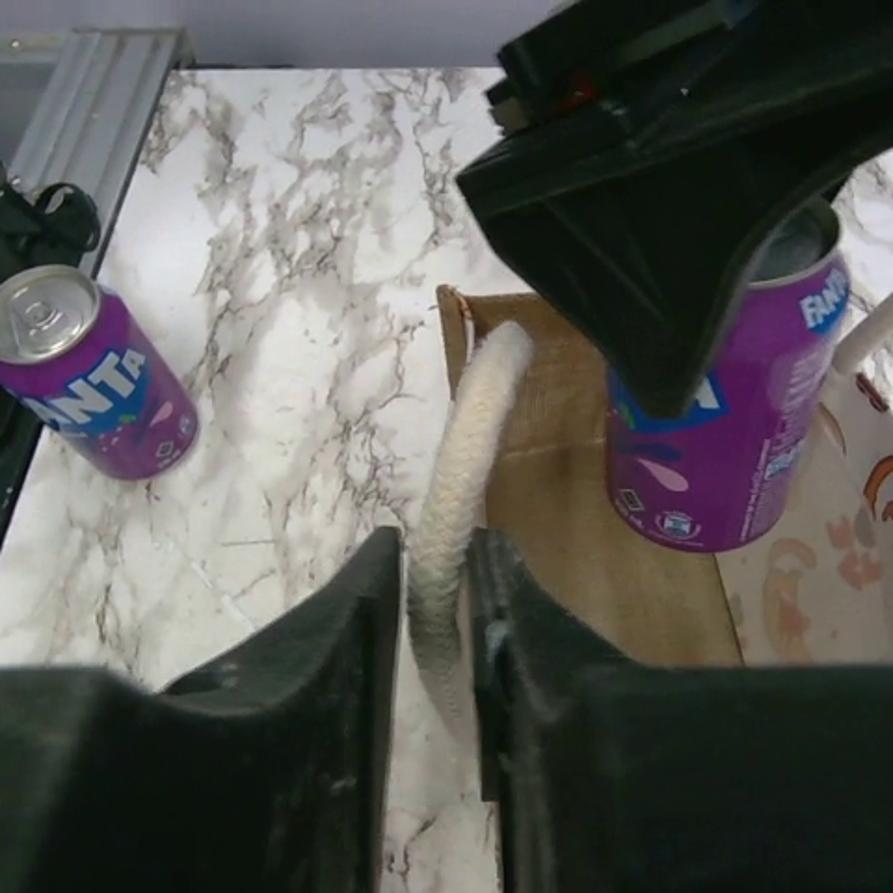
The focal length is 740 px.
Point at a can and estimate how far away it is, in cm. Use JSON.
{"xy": [62, 343], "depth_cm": 31.7}
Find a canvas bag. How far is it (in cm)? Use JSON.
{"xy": [826, 590], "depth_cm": 28.8}
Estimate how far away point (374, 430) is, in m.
0.420
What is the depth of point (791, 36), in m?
0.115
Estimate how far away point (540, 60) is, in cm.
14.5
